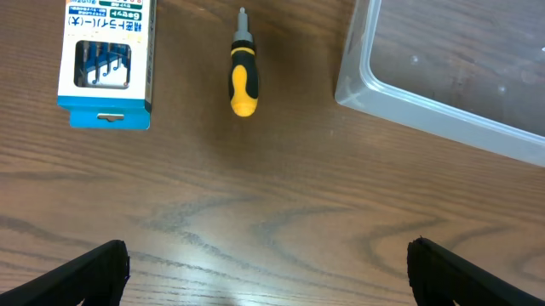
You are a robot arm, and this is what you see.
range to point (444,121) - 246 mm
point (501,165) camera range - 333 mm
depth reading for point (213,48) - 294 mm
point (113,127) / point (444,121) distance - 314 mm
